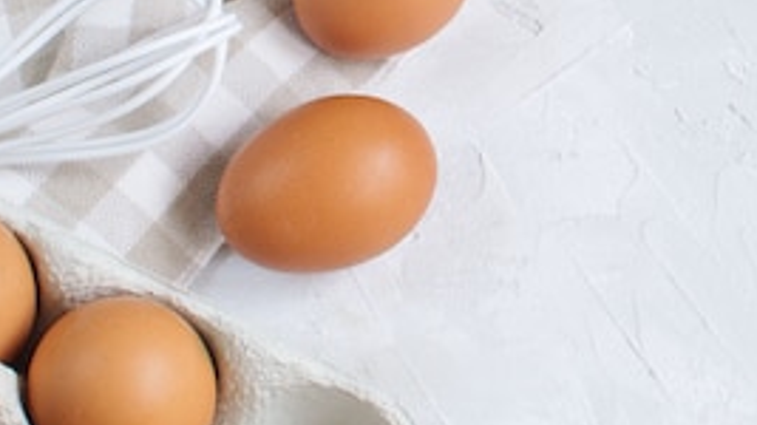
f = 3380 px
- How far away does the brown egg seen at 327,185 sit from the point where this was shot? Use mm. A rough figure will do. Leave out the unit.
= 897
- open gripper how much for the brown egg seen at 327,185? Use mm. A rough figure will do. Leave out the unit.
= 45
